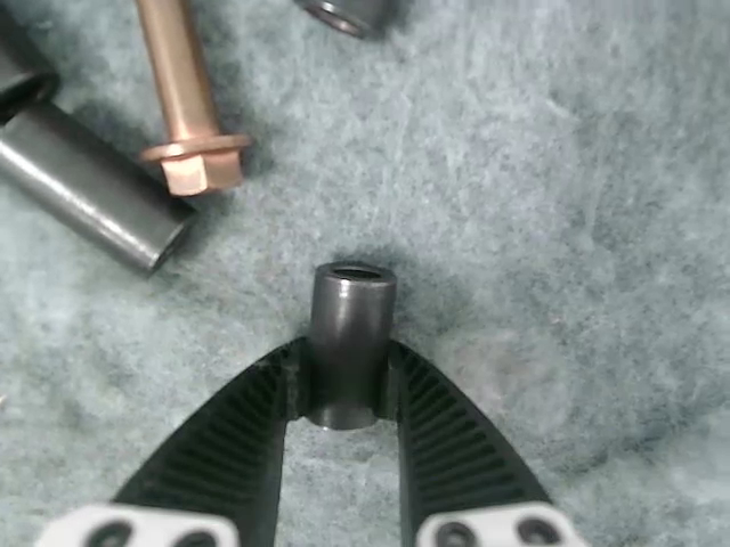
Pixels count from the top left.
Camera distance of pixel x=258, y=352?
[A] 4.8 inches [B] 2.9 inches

[A]

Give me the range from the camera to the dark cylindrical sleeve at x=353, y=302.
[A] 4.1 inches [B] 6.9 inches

[A]

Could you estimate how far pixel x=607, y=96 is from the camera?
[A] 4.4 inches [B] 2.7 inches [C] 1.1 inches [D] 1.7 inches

[A]

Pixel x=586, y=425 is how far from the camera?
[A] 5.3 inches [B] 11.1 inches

[A]

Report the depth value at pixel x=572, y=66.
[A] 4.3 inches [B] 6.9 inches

[A]

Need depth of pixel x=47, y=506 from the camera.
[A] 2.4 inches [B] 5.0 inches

[B]

